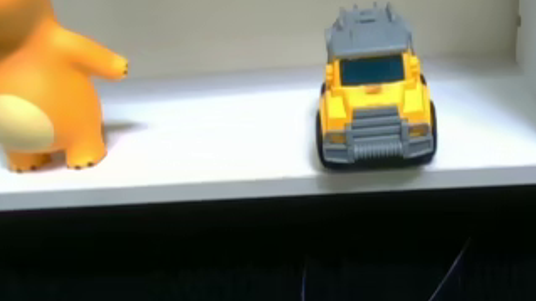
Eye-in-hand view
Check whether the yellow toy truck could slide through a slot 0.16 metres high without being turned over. Yep
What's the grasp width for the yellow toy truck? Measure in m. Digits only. 0.053
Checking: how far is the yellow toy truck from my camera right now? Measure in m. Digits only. 0.267
